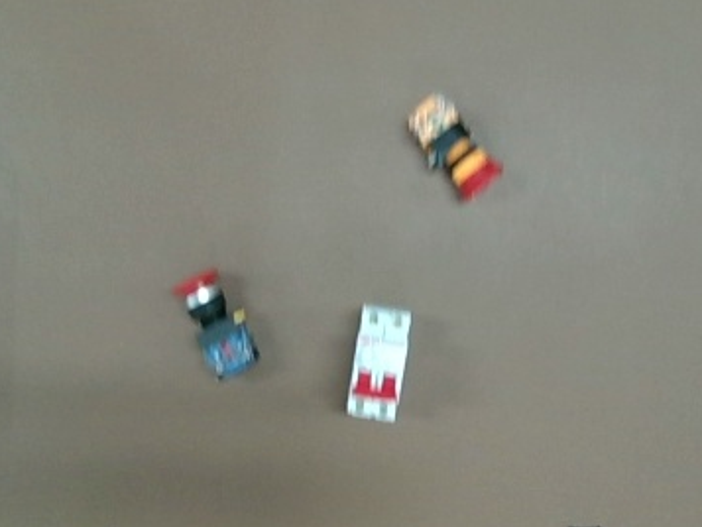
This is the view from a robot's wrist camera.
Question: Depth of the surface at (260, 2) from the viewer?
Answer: roughly 59.7 centimetres

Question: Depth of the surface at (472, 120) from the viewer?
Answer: roughly 58.9 centimetres

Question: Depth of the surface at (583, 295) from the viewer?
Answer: roughly 58.6 centimetres

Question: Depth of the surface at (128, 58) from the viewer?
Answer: roughly 60.3 centimetres

